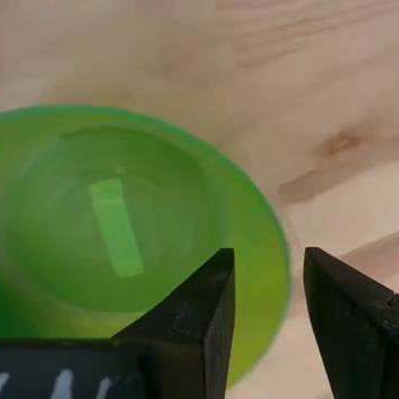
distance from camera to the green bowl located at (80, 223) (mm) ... 139
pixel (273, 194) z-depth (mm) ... 145
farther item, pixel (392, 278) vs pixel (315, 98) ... pixel (392, 278)
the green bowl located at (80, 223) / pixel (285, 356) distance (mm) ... 128
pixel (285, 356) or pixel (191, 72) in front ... pixel (191, 72)
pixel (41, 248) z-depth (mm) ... 141
